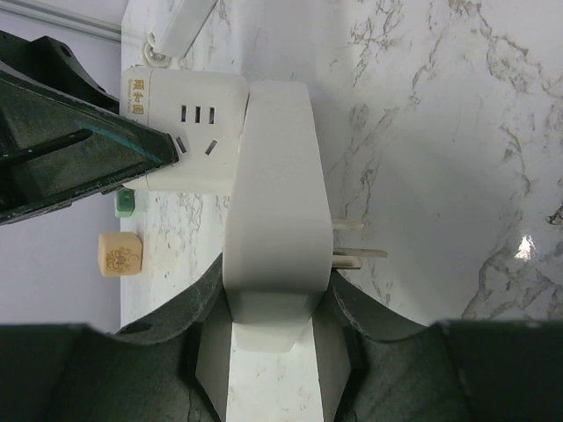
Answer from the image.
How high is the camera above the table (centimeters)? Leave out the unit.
12.5
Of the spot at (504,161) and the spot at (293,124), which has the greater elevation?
spot at (293,124)
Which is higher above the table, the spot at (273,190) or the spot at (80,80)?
spot at (80,80)
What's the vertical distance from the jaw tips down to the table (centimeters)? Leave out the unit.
4.3
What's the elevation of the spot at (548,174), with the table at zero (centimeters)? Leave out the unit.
0.0
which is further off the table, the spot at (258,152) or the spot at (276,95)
spot at (258,152)
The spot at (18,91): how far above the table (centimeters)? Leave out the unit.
13.6
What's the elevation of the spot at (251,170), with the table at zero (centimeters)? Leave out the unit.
6.8
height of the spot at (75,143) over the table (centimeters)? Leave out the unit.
11.6
